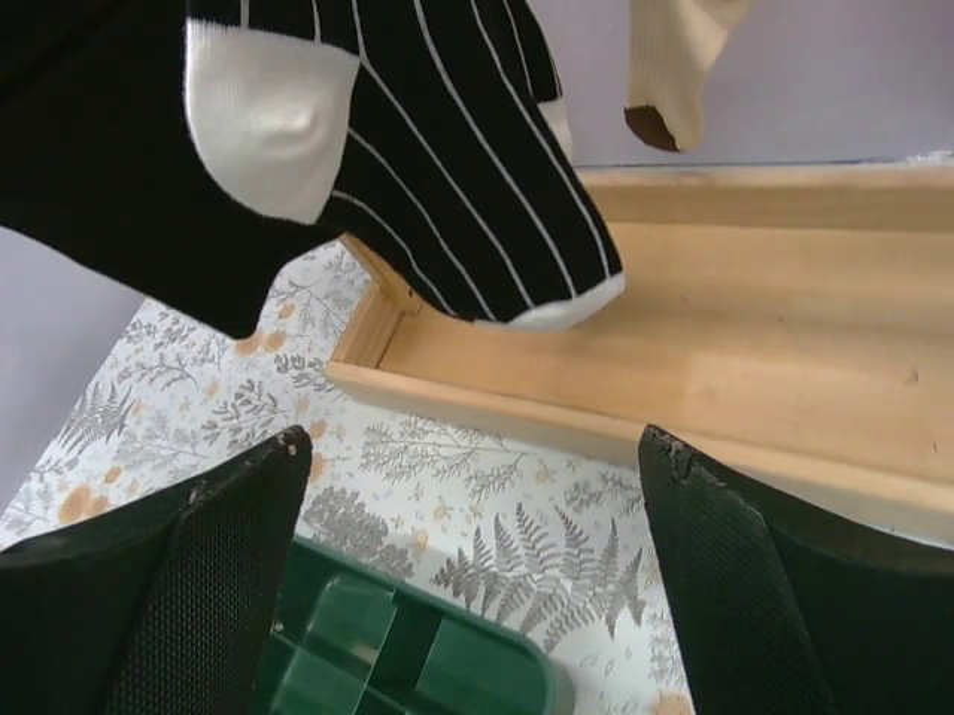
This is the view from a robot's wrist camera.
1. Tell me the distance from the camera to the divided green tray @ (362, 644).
0.436 m
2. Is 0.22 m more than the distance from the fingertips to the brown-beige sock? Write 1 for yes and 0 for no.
0
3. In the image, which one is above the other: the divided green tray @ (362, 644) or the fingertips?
the fingertips
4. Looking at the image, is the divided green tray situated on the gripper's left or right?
left
